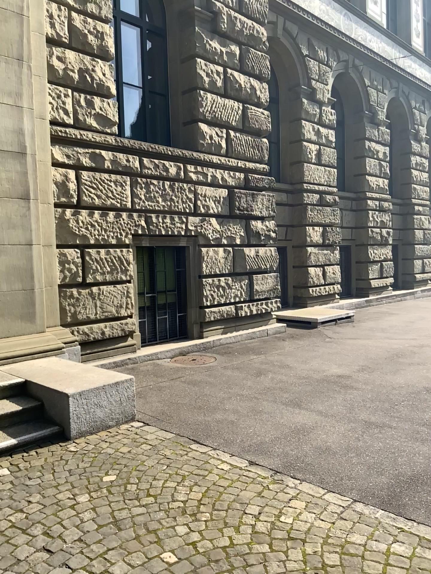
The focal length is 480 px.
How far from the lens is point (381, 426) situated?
13.5 feet

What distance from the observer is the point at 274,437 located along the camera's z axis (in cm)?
391

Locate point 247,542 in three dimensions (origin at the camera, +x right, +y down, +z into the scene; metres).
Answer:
(0.17, 1.38, 2.52)

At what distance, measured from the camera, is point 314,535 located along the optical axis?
259 cm

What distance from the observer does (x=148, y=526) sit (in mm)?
2684

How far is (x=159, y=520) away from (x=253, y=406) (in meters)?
2.01

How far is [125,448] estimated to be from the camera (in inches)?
148

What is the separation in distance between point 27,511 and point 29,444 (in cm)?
98

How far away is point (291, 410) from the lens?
4500 mm

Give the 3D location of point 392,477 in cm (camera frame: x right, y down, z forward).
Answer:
(120, 133, 323)

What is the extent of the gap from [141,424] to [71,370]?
0.88 meters

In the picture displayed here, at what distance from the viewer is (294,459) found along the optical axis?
350cm

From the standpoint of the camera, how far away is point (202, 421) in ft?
14.0

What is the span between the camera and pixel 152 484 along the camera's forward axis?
10.4ft

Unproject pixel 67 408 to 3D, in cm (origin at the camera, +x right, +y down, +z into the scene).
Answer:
(-124, 107, 402)
